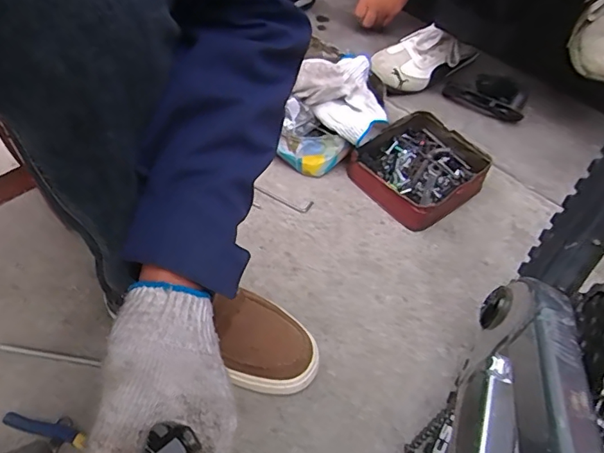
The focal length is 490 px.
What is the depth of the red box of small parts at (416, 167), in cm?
74.9
